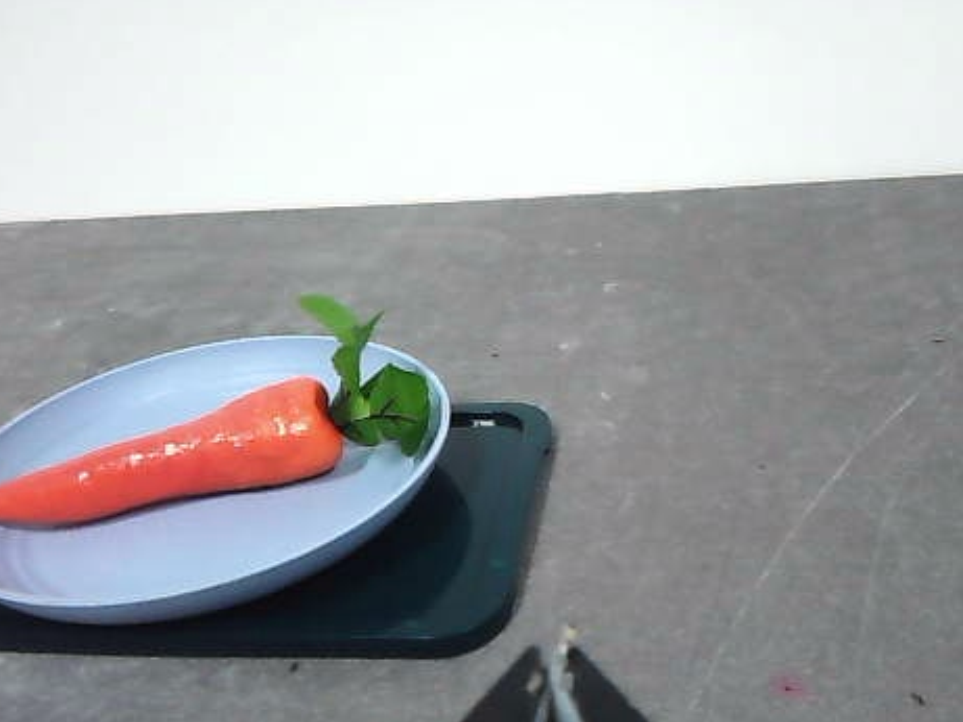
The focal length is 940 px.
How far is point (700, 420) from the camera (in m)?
0.432
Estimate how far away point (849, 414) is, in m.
0.425
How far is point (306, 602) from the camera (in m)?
0.334
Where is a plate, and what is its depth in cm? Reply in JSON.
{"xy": [189, 556], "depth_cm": 35.9}
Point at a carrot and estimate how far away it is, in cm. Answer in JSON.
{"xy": [268, 439], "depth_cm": 37.4}
